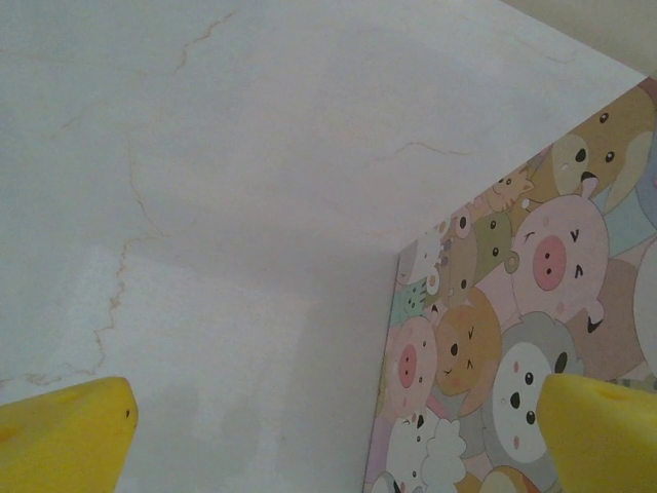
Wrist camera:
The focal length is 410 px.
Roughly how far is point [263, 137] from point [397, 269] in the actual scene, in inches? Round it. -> distance from point [263, 137] to point [397, 269] is roughly 6 in
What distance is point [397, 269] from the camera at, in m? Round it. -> Point [397, 269] sits 0.34 m from the camera.
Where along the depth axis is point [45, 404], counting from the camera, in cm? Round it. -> The camera sees point [45, 404] at a depth of 8 cm.
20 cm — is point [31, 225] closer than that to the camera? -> No.
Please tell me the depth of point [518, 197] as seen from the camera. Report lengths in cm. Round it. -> Along the camera's viewing axis, point [518, 197] is 20 cm out.
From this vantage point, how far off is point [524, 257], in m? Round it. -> In this image, the depth of point [524, 257] is roughly 0.18 m.
